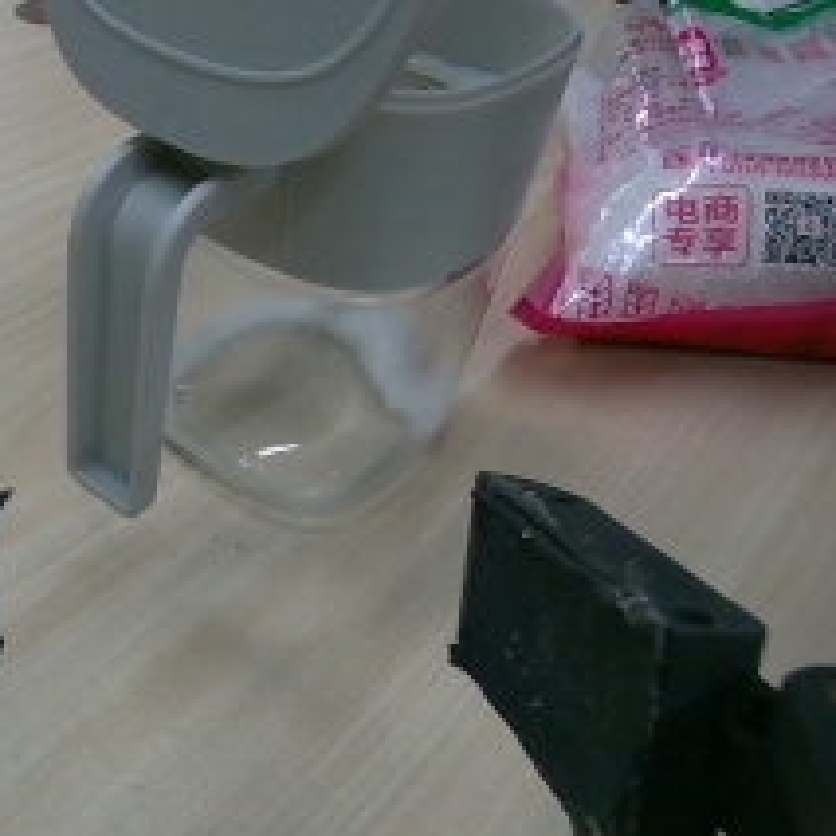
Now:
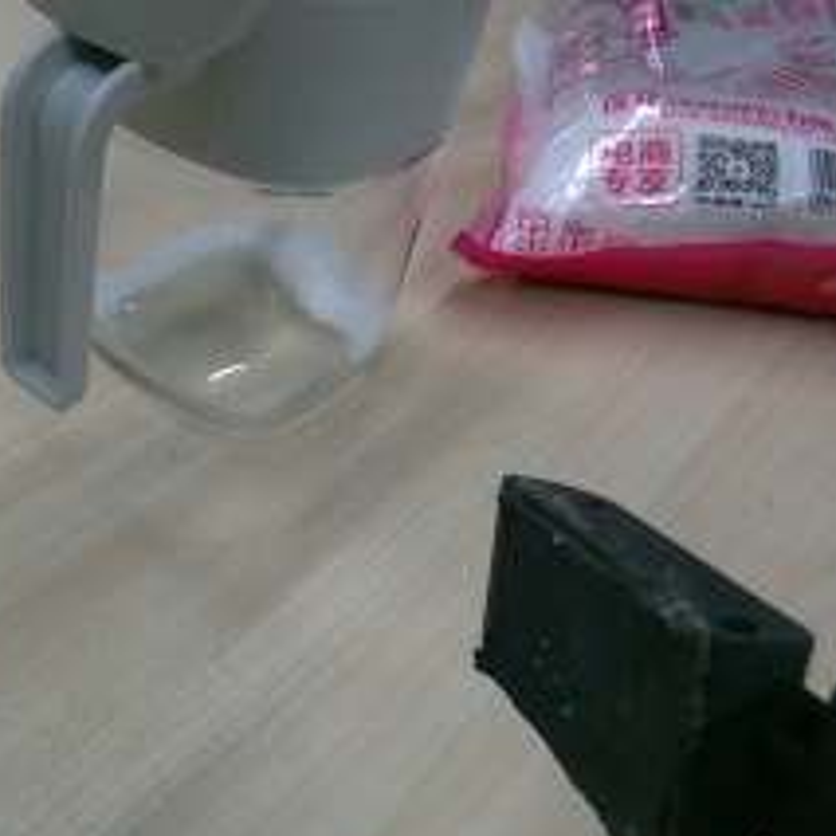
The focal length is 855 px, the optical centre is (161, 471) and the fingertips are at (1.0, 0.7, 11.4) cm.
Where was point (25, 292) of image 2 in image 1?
[93, 399]
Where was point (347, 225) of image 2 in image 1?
[416, 322]
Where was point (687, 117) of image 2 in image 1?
[754, 172]
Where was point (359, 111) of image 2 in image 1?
[434, 217]
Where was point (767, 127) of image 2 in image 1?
out of view
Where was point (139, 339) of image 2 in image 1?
[195, 420]
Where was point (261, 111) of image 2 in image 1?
[333, 216]
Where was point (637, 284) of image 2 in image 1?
[705, 342]
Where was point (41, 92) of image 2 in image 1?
[114, 203]
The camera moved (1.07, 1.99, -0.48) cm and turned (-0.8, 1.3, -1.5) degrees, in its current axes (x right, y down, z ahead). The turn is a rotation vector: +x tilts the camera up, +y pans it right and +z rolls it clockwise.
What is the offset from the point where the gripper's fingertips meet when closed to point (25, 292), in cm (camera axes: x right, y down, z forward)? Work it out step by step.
Match in image 1: (93, 399)
Lens distortion: small
With the camera's turn undone = (93, 399) rotated by (0.8, -1.3, 1.5) degrees = (75, 385)
Shift in y = 385 - 292 = 93 px
Pixels from centre = 385 - 471 = -86 px
Depth = (focal length * move down - pixels from centre * move ahead) / shift = (855 * 1.99 - (-86) * (-0.48)) / 93 = (1701.45 - 41.28) / 93 = 1660.17 / 93 = 17.9 cm
Right of the camera = (x - centre x) * depth / focal length = (25 - 161) * 17.9 / 855 = -2.8 cm
Down from the camera = (y - centre y) * depth / focal length = (292 - 471) * 17.9 / 855 = -3.7 cm
Offset = (right, down, depth) - fingertips = (-2.8, -3.7, 17.9) - (1.0, 0.7, 11.4) = (-3.8, -4.4, 6.5) cm
Between the fingers? no
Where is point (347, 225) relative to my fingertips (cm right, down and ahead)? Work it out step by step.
Match in image 1: (416, 322)
Lens distortion: small
With the camera's turn undone = (416, 322) rotated by (0.8, -1.3, 1.5) degrees = (400, 317)
Shift in y = 317 - 225 = 92 px
Pixels from centre = 317 - 471 = -154 px
Depth = (focal length * move down - pixels from centre * move ahead) / shift = (855 * 1.99 - (-154) * (-0.48)) / 92 = (1701.45 - 73.92) / 92 = 1627.53 / 92 = 17.7 cm
Right of the camera = (x - centre x) * depth / focal length = (347 - 161) * 17.7 / 855 = 3.9 cm
Down from the camera = (y - centre y) * depth / focal length = (225 - 471) * 17.7 / 855 = -5.1 cm
Offset = (right, down, depth) - fingertips = (3.9, -5.1, 17.7) - (1.0, 0.7, 11.4) = (2.9, -5.8, 6.3) cm
Between the fingers? no
